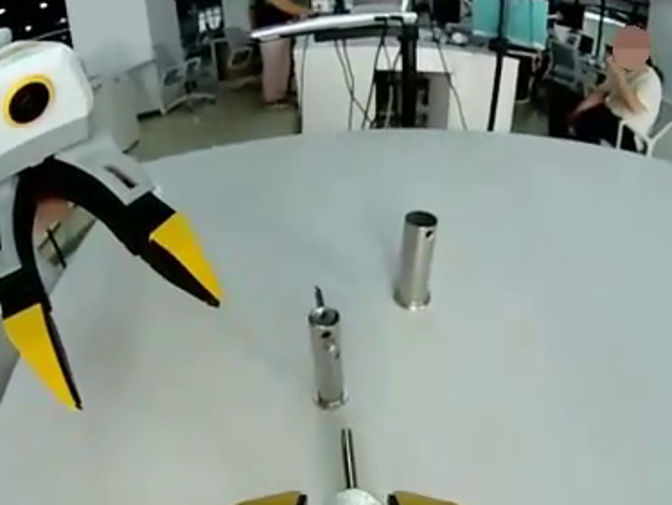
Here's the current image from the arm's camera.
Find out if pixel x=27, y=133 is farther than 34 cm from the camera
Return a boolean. False
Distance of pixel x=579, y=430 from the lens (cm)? 16.8 cm
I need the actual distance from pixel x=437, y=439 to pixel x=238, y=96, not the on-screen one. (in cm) 460.4 cm
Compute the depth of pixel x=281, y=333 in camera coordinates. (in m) 0.238 m
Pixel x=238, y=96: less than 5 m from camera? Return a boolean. True
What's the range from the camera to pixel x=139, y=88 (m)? 3.366 m
